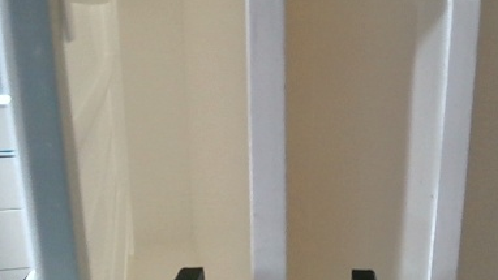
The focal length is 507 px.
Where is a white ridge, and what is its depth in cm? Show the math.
Location: (266, 129)
Endpoints: (249, 206), (285, 205)
Span in the image = √((285 − 249)² + (206 − 205)²) = 36 px
Real span ≈ 1.2 cm
Distance from the camera = focal length × real span / span in the image = 507 × 1.2 / 36 = 16.9 cm
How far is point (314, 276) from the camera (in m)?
0.223
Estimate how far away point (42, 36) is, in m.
0.132
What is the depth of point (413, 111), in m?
0.194
